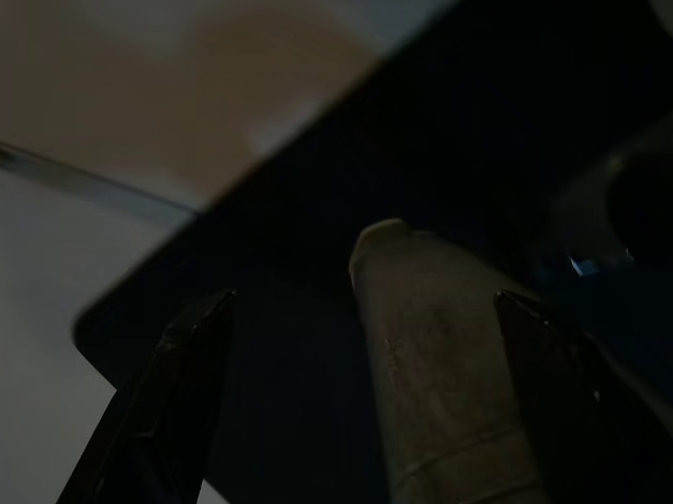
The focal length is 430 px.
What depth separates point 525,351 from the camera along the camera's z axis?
91 millimetres

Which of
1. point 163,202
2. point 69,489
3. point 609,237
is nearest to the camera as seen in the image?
point 69,489

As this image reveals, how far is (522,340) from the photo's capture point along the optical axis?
0.09 m

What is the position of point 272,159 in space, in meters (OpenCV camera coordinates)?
(-0.084, -0.122, 0.560)

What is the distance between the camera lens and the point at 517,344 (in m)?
0.10

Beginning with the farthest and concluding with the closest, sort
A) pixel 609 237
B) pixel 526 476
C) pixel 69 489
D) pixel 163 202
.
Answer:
1. pixel 163 202
2. pixel 609 237
3. pixel 526 476
4. pixel 69 489

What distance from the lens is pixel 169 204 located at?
0.56 meters

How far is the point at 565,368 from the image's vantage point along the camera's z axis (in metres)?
0.07

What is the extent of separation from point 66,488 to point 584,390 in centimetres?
8.1

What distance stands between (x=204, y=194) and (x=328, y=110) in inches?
7.75

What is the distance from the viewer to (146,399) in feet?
0.22

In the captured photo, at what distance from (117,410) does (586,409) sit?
2.99 inches

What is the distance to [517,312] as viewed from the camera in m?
0.10

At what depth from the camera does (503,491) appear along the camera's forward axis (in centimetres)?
9.3

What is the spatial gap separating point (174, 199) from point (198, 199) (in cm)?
3.2

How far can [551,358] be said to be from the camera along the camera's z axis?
80mm

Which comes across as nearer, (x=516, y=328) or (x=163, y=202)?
(x=516, y=328)

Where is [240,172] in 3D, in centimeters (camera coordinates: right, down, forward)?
(-12.5, -10.5, 56.1)

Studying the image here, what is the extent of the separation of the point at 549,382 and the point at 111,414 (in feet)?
0.25

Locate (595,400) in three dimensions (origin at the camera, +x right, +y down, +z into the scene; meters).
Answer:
(0.042, 0.024, 0.068)

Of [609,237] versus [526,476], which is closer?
[526,476]

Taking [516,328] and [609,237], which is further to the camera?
[609,237]
